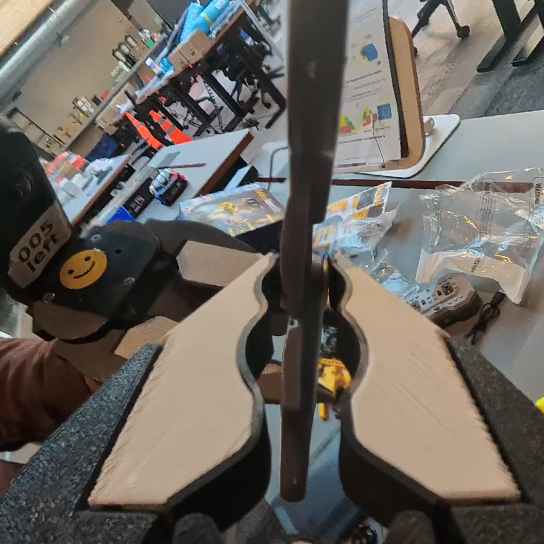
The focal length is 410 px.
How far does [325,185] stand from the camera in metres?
0.109

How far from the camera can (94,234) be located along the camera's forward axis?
241 mm

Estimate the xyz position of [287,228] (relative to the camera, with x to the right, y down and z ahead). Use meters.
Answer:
(0.005, -0.011, 0.117)

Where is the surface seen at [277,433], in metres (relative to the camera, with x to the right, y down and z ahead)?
(0.012, 0.248, 0.615)

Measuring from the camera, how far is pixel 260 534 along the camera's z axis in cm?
70.1

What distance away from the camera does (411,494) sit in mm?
61

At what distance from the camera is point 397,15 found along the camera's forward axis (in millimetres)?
3331

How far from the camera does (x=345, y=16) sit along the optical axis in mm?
77

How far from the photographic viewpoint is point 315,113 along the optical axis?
88 millimetres

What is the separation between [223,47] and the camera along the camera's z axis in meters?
3.894

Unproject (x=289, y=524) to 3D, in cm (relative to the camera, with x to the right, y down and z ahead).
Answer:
(2.5, 32.8, 51.3)

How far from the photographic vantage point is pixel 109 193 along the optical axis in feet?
12.364
